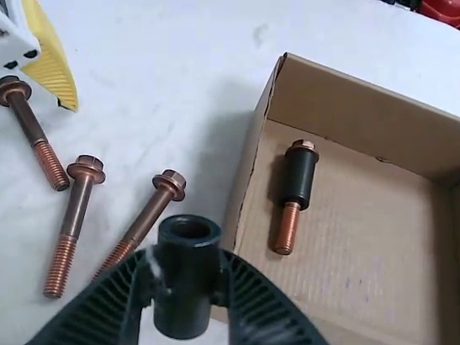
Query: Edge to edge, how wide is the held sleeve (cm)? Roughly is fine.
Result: 2 centimeters
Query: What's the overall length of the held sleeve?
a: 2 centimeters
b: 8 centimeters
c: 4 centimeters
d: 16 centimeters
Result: c
